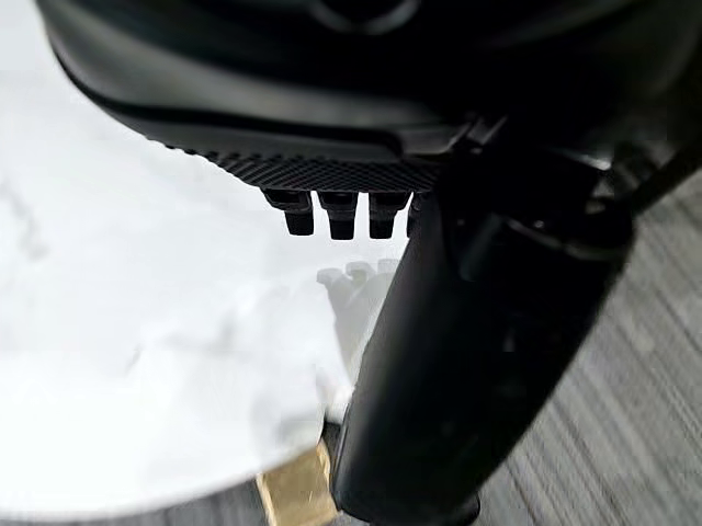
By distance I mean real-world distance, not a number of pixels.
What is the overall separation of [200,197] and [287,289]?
118mm

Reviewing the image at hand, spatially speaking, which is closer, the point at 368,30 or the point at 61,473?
the point at 368,30

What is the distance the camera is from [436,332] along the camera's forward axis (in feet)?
0.17

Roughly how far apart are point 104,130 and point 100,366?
22.4 centimetres

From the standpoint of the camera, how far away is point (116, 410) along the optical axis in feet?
0.74

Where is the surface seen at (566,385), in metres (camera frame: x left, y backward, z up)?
(-0.361, -0.617, -0.201)

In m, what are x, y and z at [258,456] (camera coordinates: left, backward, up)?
(0.073, -0.214, -0.117)

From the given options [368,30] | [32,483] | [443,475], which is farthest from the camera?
[32,483]

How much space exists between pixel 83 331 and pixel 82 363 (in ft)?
0.08

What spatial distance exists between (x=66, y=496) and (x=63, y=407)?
57 mm

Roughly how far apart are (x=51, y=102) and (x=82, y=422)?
0.32 meters

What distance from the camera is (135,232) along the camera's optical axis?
0.896 ft

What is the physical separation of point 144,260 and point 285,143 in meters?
0.26

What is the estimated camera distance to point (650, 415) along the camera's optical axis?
597 millimetres

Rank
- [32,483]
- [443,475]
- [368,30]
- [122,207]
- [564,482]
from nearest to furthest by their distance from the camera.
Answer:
[368,30]
[443,475]
[32,483]
[122,207]
[564,482]

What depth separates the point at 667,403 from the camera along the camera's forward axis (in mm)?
604

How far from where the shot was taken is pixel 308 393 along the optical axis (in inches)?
8.97

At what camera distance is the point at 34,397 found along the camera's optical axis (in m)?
0.23

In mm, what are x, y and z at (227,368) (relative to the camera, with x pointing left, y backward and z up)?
(102, -234, -65)

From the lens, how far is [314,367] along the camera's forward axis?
23.4 centimetres

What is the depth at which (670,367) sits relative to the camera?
0.63 m

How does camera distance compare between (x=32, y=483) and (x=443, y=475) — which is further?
(x=32, y=483)
